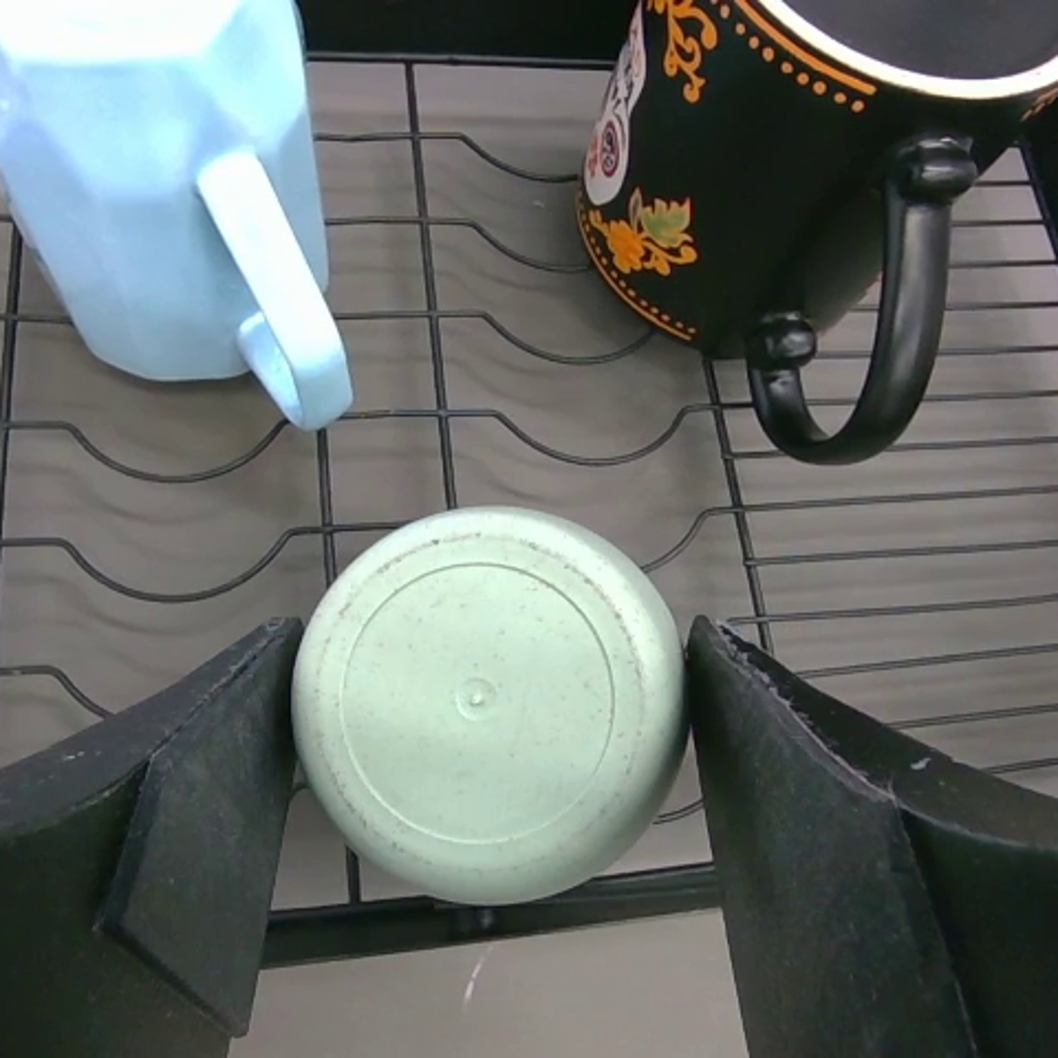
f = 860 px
**In a list sorted by increasing x-coordinate, would an object exactly at the image centre come before or after the dark mug at column 765, row 177?**
Before

**If the robot turned its wrist camera as little as possible so that the light blue mug at column 148, row 177 ended up dead centre, would it turn right or left?**
Left

**Splitting the picture with one vertical line so the dark mug at column 765, row 177 and the light blue mug at column 148, row 177 land on different sides, which side gets the light blue mug at column 148, row 177: left or right?**
Left

**If both were the same real size, which would look bigger in the photo: the dark mug at column 765, row 177 or the mint green tumbler?**
The mint green tumbler

**In a camera coordinate system whose z axis points into the scene, would the mint green tumbler sit at a lower z than the dark mug at column 765, row 177?**
Yes

**Sweeping your gaze down the frame from its upper edge, which would you notice first, the light blue mug at column 148, row 177 or the mint green tumbler?**
The light blue mug

